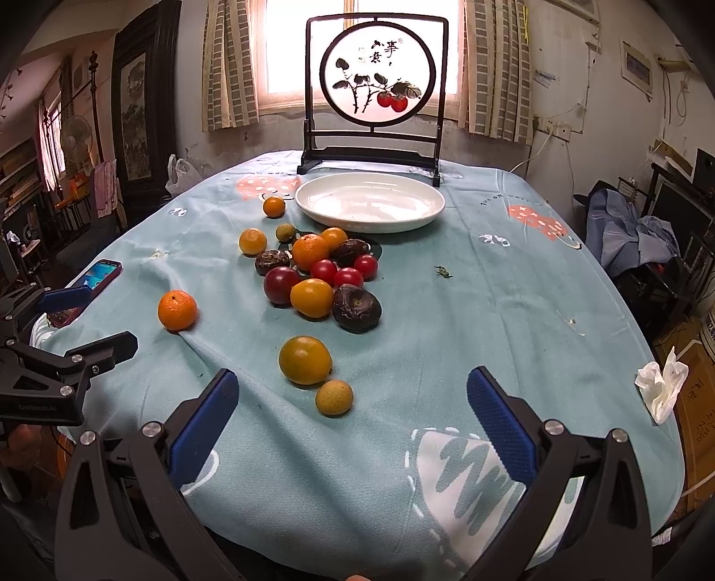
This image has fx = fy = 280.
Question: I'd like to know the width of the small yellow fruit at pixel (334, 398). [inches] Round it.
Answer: Approximately 1 in.

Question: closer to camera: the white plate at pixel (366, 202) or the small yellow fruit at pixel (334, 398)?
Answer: The small yellow fruit, I think.

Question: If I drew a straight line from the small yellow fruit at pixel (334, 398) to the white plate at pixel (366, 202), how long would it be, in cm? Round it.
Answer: Roughly 38 cm in a straight line.

